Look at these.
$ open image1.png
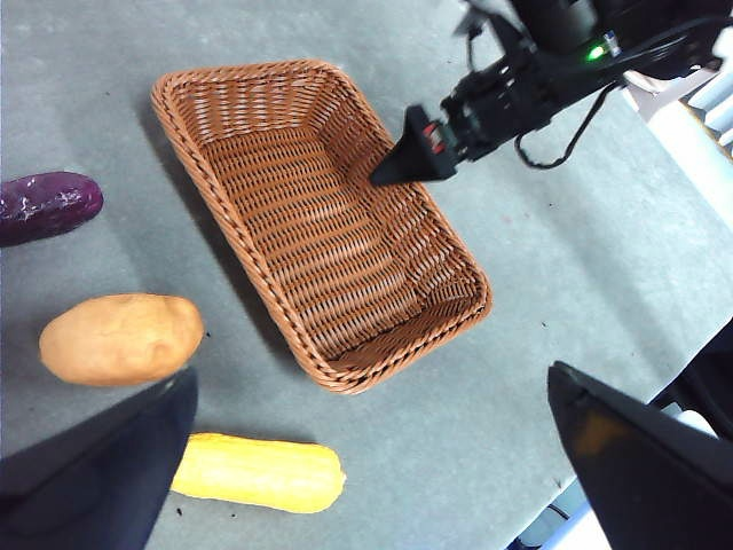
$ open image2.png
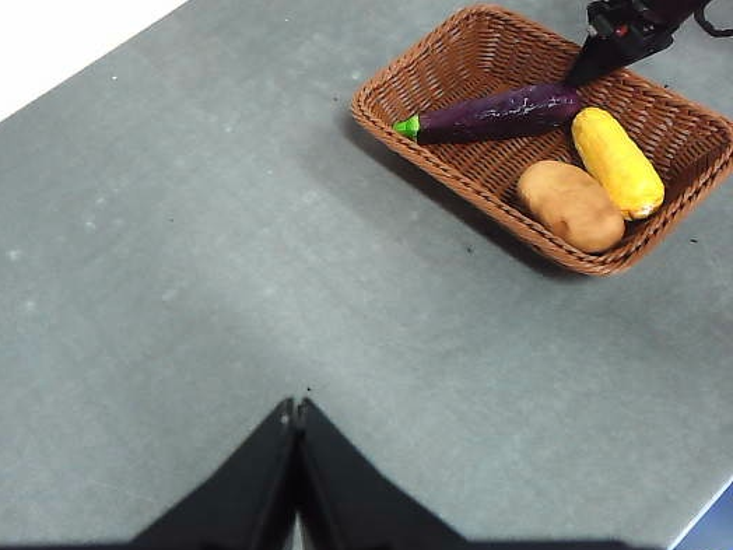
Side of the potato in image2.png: right.
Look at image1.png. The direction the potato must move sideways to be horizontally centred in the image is right.
